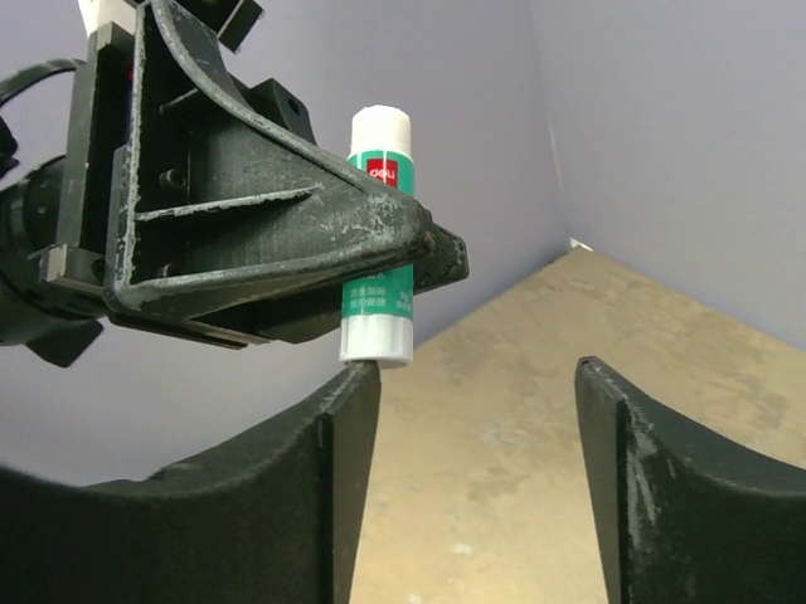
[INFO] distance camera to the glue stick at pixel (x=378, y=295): 140 mm.
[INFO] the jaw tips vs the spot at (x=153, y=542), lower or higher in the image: Higher.
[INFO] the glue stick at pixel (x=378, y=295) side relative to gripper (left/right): Left.
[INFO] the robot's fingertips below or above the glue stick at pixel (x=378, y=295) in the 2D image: Below.
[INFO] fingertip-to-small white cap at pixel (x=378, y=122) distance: 85 mm.
